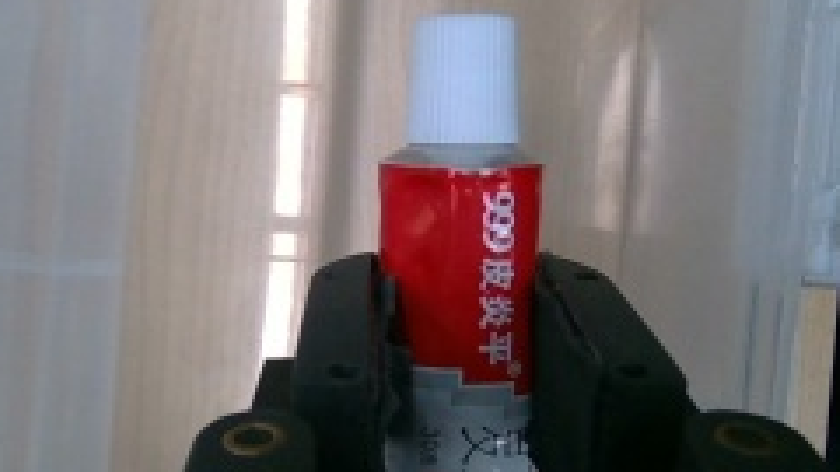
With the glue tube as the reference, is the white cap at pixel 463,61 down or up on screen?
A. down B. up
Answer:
B
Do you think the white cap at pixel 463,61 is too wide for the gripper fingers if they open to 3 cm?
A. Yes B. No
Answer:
B
